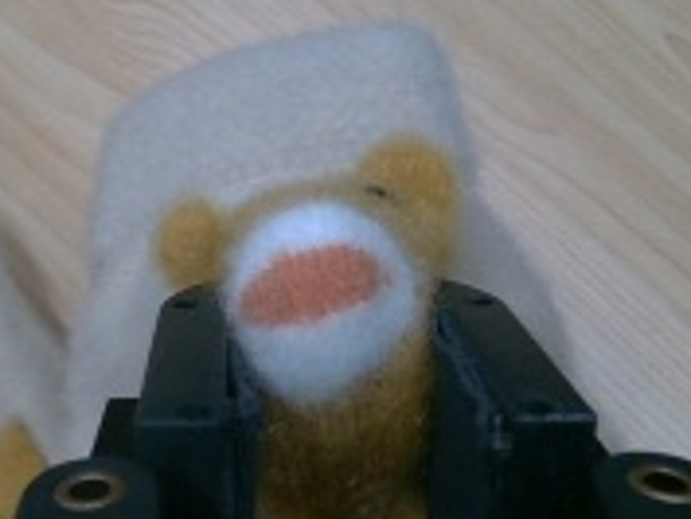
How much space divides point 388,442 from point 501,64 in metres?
0.224

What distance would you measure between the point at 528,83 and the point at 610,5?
49 millimetres

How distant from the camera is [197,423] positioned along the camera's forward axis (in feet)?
0.239

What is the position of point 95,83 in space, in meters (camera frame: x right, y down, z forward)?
(-0.085, -0.059, 0.282)

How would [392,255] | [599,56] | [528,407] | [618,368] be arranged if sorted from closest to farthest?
[528,407], [392,255], [618,368], [599,56]

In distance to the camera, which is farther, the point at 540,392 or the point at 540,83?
the point at 540,83

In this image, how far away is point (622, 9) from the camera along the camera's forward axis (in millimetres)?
312

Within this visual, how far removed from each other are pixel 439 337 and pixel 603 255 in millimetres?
179

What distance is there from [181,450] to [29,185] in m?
0.209

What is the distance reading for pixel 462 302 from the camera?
0.101 meters

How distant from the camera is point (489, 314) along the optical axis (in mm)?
97

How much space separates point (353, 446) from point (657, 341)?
177mm

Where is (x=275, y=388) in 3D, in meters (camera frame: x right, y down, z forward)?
(-0.008, 0.014, 0.093)

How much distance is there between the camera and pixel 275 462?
0.095 metres

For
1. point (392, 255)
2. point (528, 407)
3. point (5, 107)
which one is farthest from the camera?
point (5, 107)

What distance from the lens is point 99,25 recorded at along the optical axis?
0.295 meters

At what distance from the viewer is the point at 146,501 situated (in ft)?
0.217

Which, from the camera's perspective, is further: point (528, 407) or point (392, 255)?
point (392, 255)

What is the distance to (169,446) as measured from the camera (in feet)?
0.240

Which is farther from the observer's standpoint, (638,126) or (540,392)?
(638,126)

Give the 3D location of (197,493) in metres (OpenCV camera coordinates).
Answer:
(-0.013, 0.021, 0.074)

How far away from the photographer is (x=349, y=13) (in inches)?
11.97
